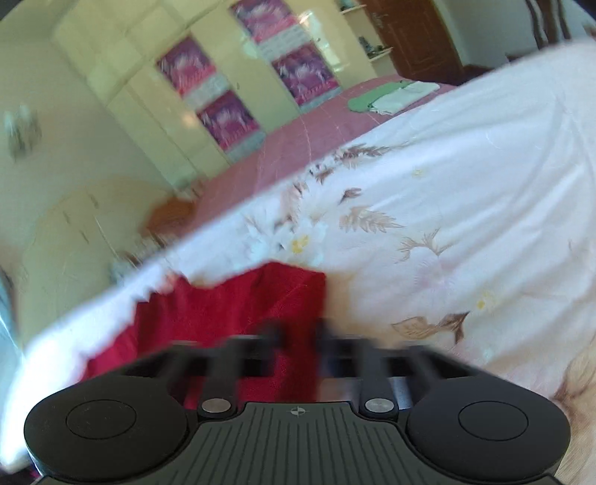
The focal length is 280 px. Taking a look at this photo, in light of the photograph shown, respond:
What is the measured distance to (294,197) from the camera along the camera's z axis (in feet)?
0.892

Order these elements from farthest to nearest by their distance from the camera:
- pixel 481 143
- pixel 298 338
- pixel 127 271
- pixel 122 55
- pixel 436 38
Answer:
pixel 436 38
pixel 122 55
pixel 127 271
pixel 481 143
pixel 298 338

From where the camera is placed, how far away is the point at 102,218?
1.397 metres

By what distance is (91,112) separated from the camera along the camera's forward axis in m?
1.549

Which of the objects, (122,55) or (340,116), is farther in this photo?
(122,55)

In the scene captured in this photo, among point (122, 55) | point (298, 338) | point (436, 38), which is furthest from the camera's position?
point (436, 38)

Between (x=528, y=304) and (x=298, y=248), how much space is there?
16.7cm

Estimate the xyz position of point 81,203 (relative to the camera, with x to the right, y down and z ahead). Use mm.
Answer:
(-1300, -337, 1272)

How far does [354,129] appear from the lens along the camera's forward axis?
983 millimetres

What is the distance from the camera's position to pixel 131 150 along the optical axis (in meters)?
1.904

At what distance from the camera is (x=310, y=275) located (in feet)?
0.592

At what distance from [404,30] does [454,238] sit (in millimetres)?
2886

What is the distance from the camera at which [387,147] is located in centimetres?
24.1

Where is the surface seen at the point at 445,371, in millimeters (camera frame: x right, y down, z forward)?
(43, 33, 68)

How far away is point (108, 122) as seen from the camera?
67.26 inches

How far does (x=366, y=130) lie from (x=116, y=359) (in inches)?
39.00

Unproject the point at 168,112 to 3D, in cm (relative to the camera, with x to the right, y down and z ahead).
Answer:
(-107.5, -121.2, 188.5)

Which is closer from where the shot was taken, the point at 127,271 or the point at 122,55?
the point at 127,271

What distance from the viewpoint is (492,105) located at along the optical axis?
193mm

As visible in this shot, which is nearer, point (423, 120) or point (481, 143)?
point (481, 143)

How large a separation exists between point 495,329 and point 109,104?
106.83 inches

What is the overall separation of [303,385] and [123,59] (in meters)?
2.617

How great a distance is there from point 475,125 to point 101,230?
5.834 feet
